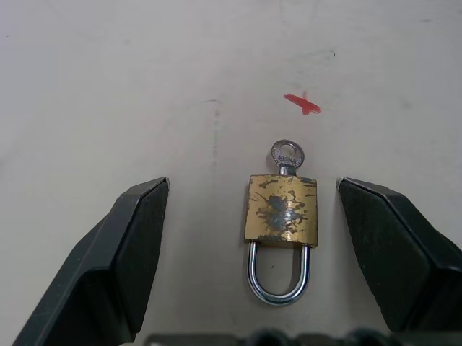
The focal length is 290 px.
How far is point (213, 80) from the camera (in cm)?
12.5
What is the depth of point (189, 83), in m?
0.125
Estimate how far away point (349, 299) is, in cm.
8.4
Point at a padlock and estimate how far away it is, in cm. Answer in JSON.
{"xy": [283, 200], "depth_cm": 9.3}
